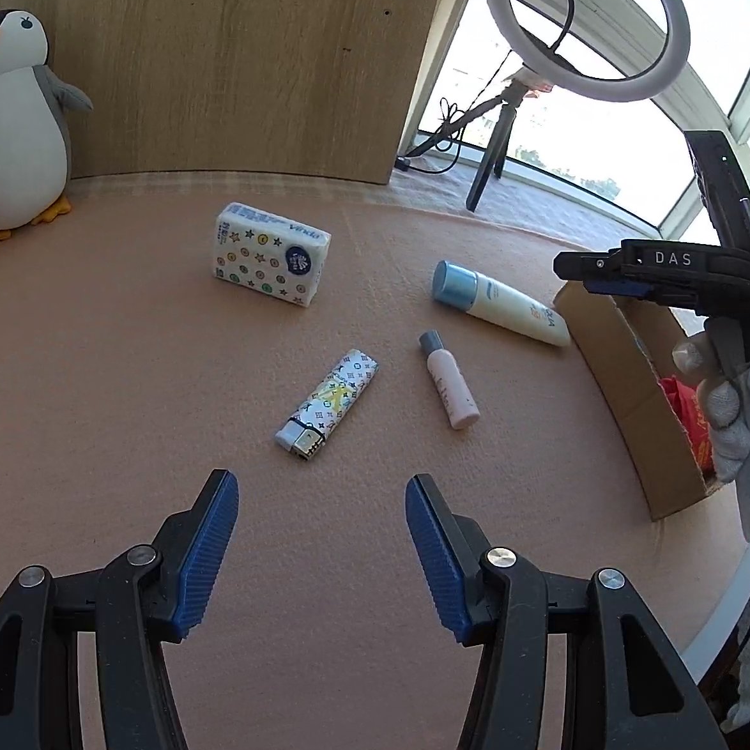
### In this image, would the cardboard box at pixel (609, 330) be right or left of the wooden board at pixel (211, 53)?
A: right
B: left
A

### Which is it in the photo: is the wooden board at pixel (211, 53) to the left or to the right of the patterned lighter?
A: left
B: right
A

### In image coordinates, must the patterned lighter move up or down to reach the wooden board at pixel (211, 53)?
A: up
B: down
A

### Relative to the photo, should the wooden board at pixel (211, 53) be pushed down or up so it arrives at the cardboard box at pixel (609, 330)?
A: up
B: down
B

### If the gripper fingers can only open to 4.7 centimetres, is the patterned lighter narrow enough to fit between them?
A: No
B: Yes
B

